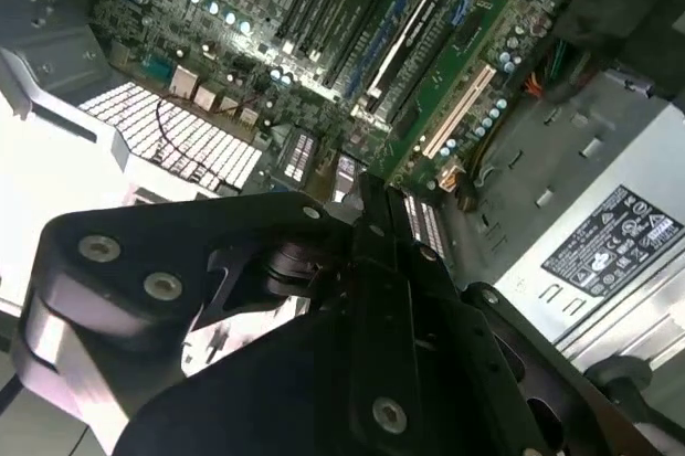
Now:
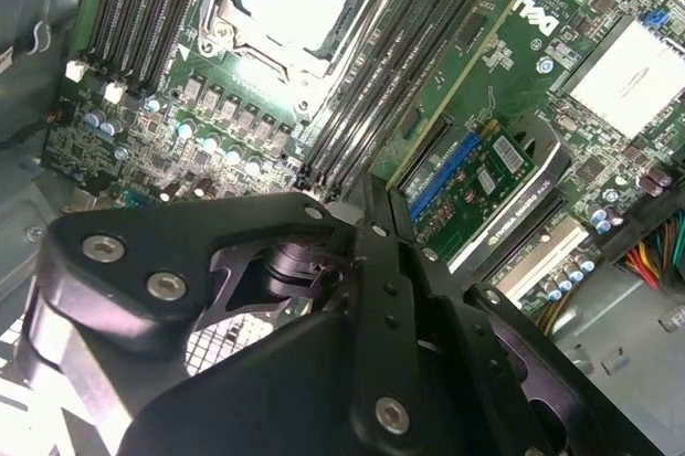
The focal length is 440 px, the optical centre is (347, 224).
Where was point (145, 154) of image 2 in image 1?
[164, 21]
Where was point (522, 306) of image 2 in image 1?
[456, 144]
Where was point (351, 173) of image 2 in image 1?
[318, 31]
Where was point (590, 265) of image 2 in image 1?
[503, 103]
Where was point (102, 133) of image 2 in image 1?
[133, 3]
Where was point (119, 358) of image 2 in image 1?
on the gripper
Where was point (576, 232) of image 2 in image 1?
[487, 69]
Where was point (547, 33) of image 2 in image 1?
out of view
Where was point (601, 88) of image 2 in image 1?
out of view
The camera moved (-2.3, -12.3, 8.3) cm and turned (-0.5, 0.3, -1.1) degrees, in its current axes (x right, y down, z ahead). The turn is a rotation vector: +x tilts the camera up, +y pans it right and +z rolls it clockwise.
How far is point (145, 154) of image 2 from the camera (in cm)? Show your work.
Match in image 1: (164, 21)
Lens distortion: small
Without the rotation = (164, 21) rotated by (0.5, -0.3, 1.1) degrees = (165, 12)
Shift in y = 12 - 154 = -142 px
Pixels from centre = 12 - 224 = -212 px
Depth = (focal length × move down - pixels from centre × move ahead) / shift = (440 × (-12.3) - (-212) × 8.3) / (-142) = (-5412 - (-1759.6)) / (-142) = -3652.4 / (-142) = 25.7 cm
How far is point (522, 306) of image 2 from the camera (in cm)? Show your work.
Match in image 1: (456, 144)
Lens distortion: small
Without the rotation = (456, 144) rotated by (0.5, -0.3, 1.1) degrees = (455, 142)
Shift in y = 142 - 306 = -164 px
Pixels from centre = 142 - 224 = -82 px
Depth = (focal length × move down - pixels from centre × move ahead) / shift = (440 × (-12.3) - (-82) × 8.3) / (-164) = (-5412 - (-680.6)) / (-164) = -4731.4 / (-164) = 28.8 cm
